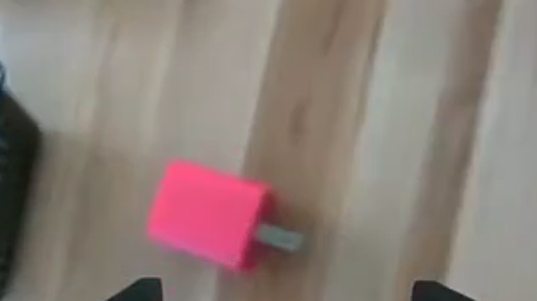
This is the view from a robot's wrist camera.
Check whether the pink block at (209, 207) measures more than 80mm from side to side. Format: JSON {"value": false}
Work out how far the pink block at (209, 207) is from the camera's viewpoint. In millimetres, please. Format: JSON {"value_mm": 203}
